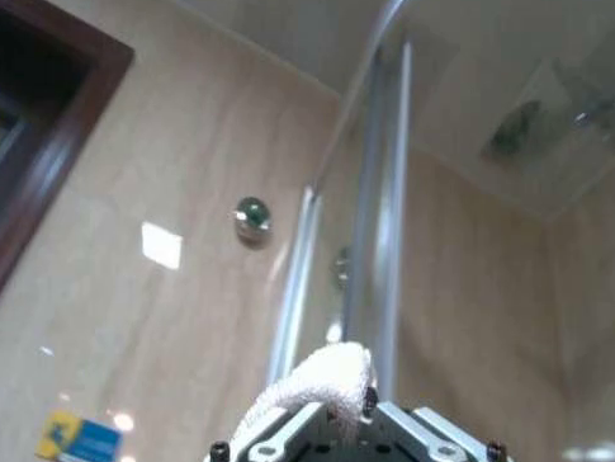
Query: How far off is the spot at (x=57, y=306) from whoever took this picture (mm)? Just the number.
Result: 781
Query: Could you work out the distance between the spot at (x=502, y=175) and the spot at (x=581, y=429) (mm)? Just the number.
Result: 609
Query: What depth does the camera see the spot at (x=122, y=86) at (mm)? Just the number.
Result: 1057
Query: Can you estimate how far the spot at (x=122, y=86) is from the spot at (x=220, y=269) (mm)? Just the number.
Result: 446
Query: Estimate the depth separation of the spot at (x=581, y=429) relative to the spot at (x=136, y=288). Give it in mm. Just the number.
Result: 208
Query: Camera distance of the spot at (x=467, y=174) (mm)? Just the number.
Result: 1352
